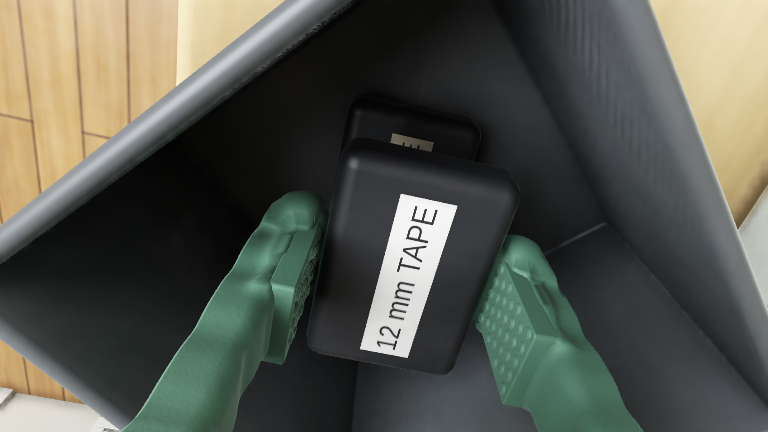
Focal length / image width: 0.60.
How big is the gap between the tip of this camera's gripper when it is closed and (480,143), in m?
0.06

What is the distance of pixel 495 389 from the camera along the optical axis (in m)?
0.15

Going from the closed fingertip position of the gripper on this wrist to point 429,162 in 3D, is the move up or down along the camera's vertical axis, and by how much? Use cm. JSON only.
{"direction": "up", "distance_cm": 2.6}

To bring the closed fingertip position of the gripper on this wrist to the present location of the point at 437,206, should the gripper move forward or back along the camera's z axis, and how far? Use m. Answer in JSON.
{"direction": "back", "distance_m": 0.022}

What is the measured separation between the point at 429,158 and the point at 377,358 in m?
0.06

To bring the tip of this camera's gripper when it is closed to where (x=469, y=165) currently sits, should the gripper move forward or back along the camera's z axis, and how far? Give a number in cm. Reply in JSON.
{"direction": "back", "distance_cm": 1.8}

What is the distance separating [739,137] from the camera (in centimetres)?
17.3

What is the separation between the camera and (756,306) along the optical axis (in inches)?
3.38

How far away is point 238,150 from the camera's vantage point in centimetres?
17.5

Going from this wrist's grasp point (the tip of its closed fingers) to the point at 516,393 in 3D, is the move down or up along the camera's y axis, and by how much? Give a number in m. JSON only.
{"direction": "down", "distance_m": 0.028}

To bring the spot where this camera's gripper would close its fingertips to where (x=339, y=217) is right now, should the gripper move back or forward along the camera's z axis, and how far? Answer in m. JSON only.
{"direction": "back", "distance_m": 0.019}

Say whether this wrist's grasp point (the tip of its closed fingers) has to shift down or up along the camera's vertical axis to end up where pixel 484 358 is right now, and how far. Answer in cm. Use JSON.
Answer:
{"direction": "down", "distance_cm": 3.8}

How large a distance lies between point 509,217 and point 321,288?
53mm

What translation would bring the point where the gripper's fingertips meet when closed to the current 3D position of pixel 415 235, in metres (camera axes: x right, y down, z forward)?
(0.002, -0.008, -0.018)

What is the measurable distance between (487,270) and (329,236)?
0.138ft

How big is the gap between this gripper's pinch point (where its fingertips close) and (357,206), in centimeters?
2.8

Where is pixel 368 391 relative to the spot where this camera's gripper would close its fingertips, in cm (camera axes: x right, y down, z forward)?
(-1.2, 5.8, 5.4)

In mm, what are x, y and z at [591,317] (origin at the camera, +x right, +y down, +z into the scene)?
(68, 33, 153)

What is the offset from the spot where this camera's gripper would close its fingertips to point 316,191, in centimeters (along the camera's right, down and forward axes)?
(-3.2, -2.2, 4.6)

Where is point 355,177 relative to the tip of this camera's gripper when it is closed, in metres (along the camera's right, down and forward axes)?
(-0.012, -0.022, -0.024)
